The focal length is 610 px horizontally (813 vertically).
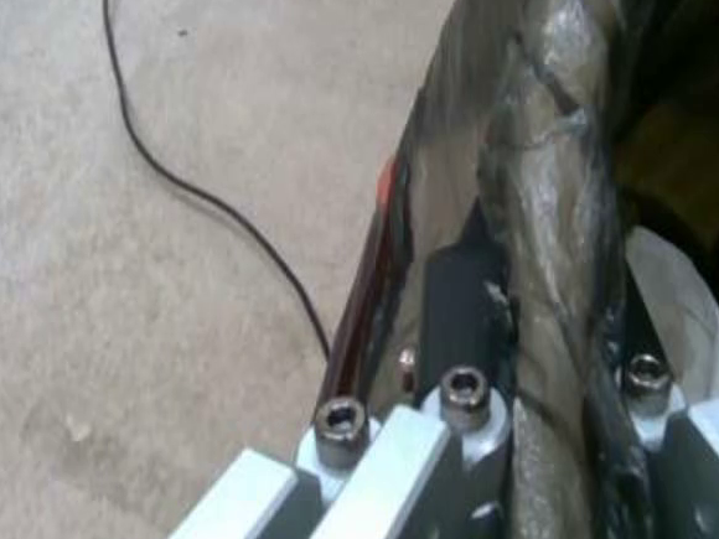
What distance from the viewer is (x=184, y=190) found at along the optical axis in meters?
0.693

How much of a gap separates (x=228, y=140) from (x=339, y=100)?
0.129 meters

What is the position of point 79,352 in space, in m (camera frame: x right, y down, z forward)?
(-0.270, 0.061, 0.642)

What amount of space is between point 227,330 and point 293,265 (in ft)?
0.247

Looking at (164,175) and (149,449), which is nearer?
(149,449)

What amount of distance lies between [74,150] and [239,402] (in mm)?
375

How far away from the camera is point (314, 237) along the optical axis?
0.610m

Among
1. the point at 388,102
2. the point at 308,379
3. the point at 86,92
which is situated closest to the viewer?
the point at 308,379

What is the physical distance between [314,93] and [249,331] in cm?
22.4

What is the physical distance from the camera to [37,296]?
692 millimetres

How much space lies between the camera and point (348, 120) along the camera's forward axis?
2.169 ft

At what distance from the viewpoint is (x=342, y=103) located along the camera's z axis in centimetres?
67.5

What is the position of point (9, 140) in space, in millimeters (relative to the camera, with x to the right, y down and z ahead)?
(-437, -123, 828)

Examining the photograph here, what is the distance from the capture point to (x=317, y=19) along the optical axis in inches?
29.40

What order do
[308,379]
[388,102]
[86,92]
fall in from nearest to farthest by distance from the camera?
[308,379], [388,102], [86,92]

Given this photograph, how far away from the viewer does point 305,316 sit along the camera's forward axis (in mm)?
575

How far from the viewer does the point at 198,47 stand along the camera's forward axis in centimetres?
79.2

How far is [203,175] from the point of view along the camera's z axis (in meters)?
0.693

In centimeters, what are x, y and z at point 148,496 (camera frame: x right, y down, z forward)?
(-17.6, 14.4, 55.1)

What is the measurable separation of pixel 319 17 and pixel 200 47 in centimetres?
15.8

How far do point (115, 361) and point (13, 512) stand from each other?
12.5 centimetres

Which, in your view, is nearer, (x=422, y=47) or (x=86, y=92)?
(x=422, y=47)

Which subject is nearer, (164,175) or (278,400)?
(278,400)
